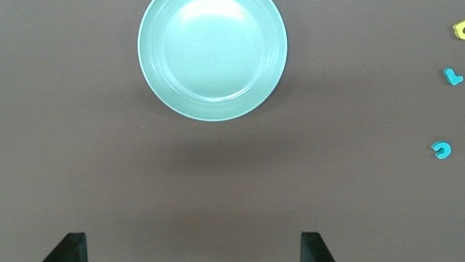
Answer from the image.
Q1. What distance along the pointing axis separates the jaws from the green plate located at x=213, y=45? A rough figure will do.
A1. approximately 34 cm

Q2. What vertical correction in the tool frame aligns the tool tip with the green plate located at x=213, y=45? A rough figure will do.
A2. up 11 cm

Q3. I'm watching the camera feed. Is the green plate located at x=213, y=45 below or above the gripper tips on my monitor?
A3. above

